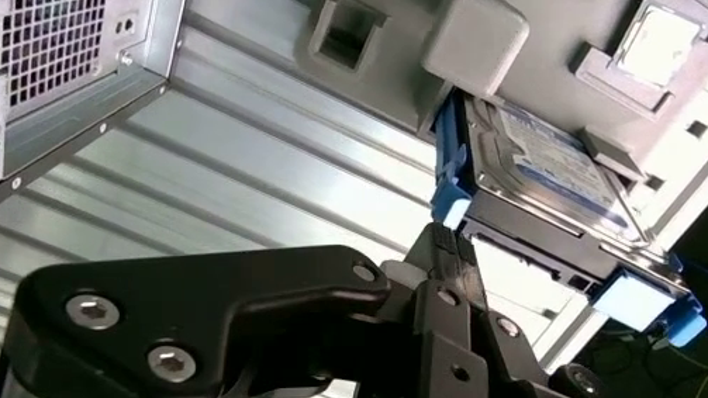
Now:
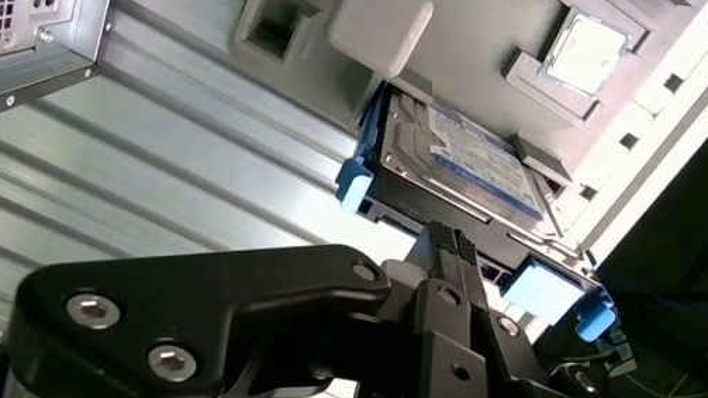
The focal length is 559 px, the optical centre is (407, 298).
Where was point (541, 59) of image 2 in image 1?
[610, 53]
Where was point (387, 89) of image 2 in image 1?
[457, 93]
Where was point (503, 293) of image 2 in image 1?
[592, 302]
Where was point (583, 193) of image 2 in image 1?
[648, 183]
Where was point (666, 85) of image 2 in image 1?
out of view
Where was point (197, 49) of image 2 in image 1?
[264, 60]
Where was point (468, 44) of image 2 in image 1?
[535, 41]
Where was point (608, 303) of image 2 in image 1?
[698, 308]
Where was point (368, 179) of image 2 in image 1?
[467, 202]
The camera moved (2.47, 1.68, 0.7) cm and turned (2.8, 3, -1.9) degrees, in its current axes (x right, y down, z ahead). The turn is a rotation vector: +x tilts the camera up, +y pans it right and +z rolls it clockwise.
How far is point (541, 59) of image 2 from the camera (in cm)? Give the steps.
Match in image 1: (610, 53)
Lens distortion: small
Corrected for the turn = (610, 53) rotated by (-2.8, -3, 1.9) degrees = (581, 95)
Parallax in x = 581 - 541 = 40 px
Pixels from centre = 581 - 407 = 174 px
Depth = (focal length * move right - pixels from centre * move ahead) / parallax = (559 * 2.47 - 174 * 0.7) / 40 = (1380.73 - 121.8) / 40 = 1258.93 / 40 = 31.5 cm
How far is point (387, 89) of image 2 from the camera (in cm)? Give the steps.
Match in image 1: (457, 93)
Lens distortion: small
Corrected for the turn = (457, 93) rotated by (-2.8, -3, 1.9) degrees = (433, 125)
Parallax in x = 433 - 387 = 46 px
Pixels from centre = 433 - 407 = 26 px
Depth = (focal length * move right - pixels from centre * move ahead) / parallax = (559 * 2.47 - 26 * 0.7) / 46 = (1380.73 - 18.2) / 46 = 1362.53 / 46 = 29.6 cm
